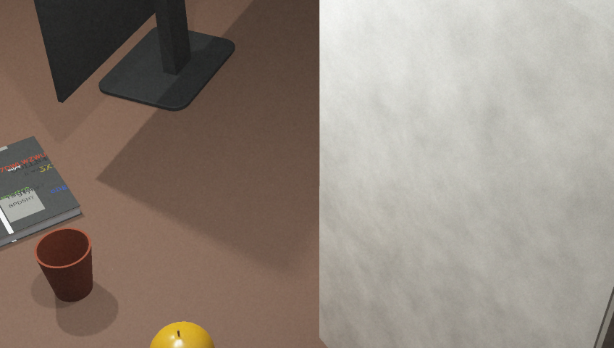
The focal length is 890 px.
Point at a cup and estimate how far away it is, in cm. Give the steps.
Location: (63, 254)
Edge pixels: (62, 228), (64, 301)
Size in pixels = sqrt((64 - 62)**2 + (301 - 228)**2) = 73 px
Actual size ~ 9.4 cm
Distance = focal length * actual size / size in pixels = 890 * 9.4 / 73 = 114.6 cm
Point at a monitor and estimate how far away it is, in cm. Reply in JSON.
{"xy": [144, 66], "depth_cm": 154.8}
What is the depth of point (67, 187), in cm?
130.5
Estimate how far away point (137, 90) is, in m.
1.49
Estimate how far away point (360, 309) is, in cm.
98.3
